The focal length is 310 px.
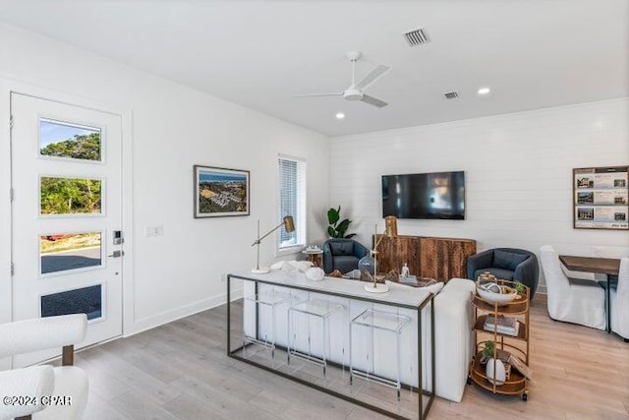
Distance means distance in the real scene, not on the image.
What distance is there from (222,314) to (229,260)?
83 cm

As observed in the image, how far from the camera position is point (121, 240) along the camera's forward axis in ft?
11.0

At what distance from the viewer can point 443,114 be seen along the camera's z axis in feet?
17.0

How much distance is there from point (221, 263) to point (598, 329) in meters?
4.73

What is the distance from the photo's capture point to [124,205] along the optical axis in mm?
3381

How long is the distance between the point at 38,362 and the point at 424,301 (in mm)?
3389

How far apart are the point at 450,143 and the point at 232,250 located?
4.27 m

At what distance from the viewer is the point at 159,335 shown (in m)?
3.41

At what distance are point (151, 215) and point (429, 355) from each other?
326cm

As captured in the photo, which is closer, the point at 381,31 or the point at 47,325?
the point at 47,325

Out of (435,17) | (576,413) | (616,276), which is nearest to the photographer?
(576,413)

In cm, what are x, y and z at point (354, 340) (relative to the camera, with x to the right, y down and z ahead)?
(33, 109, 258)

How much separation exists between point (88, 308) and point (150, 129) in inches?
80.6

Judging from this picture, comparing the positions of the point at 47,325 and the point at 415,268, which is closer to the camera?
the point at 47,325

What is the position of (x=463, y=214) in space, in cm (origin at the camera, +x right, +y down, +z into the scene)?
(260, 9, 539)

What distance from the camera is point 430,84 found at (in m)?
3.87

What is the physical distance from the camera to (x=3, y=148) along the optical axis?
2.59m

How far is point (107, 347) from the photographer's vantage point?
10.2ft

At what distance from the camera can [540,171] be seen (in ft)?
16.1

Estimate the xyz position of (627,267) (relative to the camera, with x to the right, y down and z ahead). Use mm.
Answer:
(3175, 578, 3127)

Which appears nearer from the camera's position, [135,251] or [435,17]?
[435,17]

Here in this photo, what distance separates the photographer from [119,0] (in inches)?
91.8

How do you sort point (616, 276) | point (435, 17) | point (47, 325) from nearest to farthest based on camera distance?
point (47, 325) → point (435, 17) → point (616, 276)
